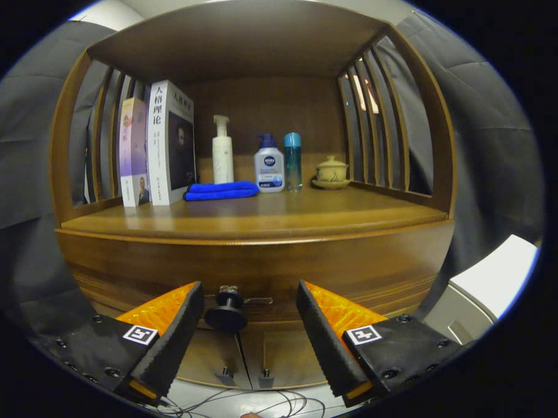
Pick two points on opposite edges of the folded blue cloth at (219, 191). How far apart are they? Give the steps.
Actual size ≈ 13.6 cm
Edges: (185, 193), (259, 189)
Size in pixels = √((259 - 185)² + (193 - 189)²) = 74 px
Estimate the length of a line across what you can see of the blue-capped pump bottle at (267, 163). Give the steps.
Actual size ≈ 6.1 cm
Edges: (254, 164), (284, 162)
Size in pixels = √((284 - 254)² + (164 - 162)²) = 30 px
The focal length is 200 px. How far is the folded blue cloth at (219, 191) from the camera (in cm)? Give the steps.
Depth = focal length × actual size / size in pixels = 200 × 13.6 / 74 = 36.8 cm
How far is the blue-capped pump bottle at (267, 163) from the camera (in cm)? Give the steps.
Depth = focal length × actual size / size in pixels = 200 × 6.1 / 30 = 40.7 cm
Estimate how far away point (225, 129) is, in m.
0.41
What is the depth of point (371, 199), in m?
0.29
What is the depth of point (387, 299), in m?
0.18
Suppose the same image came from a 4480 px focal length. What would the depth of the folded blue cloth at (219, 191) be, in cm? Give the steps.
Depth = focal length × actual size / size in pixels = 4480 × 13.6 / 74 = 823.4 cm
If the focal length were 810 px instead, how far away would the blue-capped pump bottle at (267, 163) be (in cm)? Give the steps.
Depth = focal length × actual size / size in pixels = 810 × 6.1 / 30 = 164.7 cm
